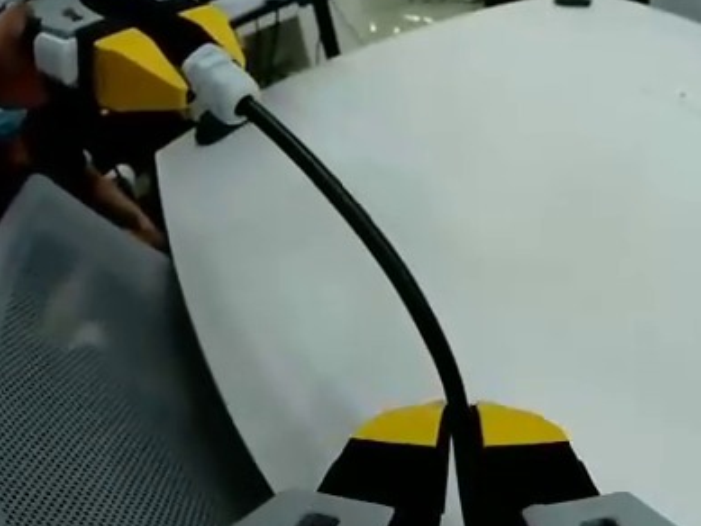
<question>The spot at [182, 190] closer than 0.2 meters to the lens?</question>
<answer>No</answer>
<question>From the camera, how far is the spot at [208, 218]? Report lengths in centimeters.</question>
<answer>37.4 centimeters</answer>
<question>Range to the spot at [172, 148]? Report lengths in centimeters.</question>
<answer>52.9 centimeters</answer>
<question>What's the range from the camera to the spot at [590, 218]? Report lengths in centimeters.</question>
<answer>24.7 centimeters</answer>
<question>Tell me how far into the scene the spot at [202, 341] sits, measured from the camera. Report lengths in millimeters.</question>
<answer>274 millimeters</answer>
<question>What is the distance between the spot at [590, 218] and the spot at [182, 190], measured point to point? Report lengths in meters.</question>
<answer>0.434 meters</answer>
